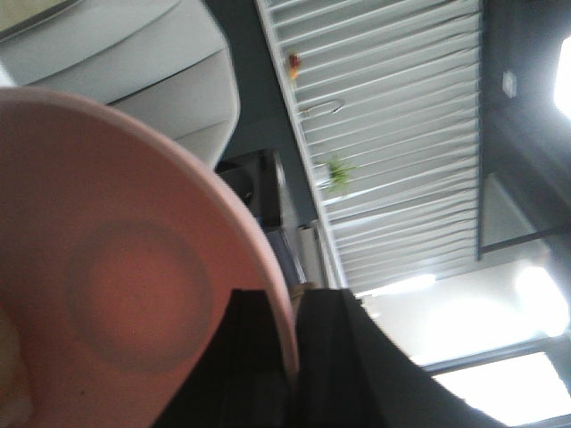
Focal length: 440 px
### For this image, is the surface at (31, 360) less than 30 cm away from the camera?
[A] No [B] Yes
B

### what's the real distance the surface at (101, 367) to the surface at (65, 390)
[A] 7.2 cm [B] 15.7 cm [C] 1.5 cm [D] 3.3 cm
C

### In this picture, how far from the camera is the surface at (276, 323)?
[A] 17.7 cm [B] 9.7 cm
B

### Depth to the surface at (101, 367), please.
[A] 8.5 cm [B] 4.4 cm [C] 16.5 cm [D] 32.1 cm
C

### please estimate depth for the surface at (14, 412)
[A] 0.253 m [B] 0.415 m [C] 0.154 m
C

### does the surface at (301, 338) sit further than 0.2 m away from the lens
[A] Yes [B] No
B

